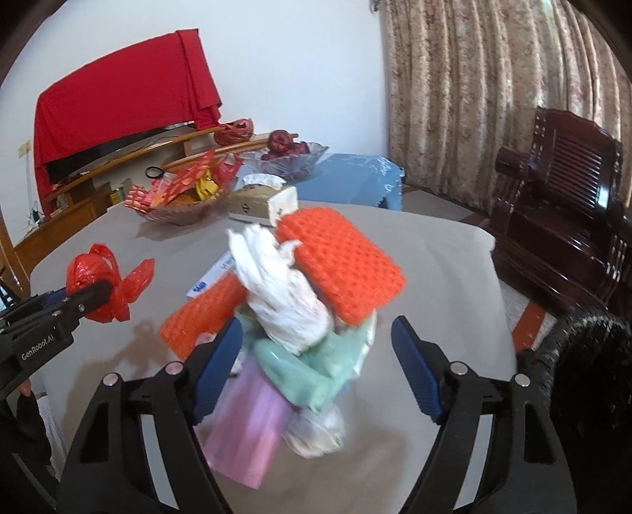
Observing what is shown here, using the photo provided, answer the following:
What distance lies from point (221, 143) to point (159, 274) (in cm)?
119.9

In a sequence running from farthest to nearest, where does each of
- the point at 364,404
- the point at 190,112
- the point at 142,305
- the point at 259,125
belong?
the point at 259,125
the point at 190,112
the point at 142,305
the point at 364,404

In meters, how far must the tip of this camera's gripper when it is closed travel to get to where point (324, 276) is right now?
0.048

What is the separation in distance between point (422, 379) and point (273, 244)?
0.423ft

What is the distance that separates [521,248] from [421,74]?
1.654m

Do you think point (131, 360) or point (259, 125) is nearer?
point (131, 360)

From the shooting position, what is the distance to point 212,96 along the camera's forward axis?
100.8cm

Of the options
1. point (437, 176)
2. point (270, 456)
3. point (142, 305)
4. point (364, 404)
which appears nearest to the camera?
point (270, 456)

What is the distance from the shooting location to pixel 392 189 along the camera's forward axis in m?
0.929

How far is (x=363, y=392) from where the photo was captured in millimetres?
173

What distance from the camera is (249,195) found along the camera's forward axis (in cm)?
41.8

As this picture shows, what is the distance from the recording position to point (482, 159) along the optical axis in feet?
4.674

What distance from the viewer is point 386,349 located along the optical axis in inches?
8.11

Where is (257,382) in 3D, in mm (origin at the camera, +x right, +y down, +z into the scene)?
(-45, 94, 163)

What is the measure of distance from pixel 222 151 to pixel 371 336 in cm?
129.9

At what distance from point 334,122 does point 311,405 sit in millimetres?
2183

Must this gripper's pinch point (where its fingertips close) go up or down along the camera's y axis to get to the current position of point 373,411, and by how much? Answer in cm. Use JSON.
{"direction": "down", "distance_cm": 8.1}

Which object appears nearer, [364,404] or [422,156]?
[364,404]

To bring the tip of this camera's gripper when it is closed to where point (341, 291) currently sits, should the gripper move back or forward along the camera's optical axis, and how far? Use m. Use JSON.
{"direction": "forward", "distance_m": 0.039}

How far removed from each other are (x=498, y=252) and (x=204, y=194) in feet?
3.931

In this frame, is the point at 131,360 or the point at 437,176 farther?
the point at 437,176

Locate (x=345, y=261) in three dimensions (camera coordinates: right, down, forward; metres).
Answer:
(0.021, 0.002, 0.180)

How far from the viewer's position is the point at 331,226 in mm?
201

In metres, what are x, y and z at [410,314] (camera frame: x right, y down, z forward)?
(0.098, 0.058, 0.238)

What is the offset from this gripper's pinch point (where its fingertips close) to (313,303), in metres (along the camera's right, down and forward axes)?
(-0.003, -0.007, 0.035)

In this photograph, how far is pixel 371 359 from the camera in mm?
199

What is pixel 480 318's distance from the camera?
21.6 centimetres
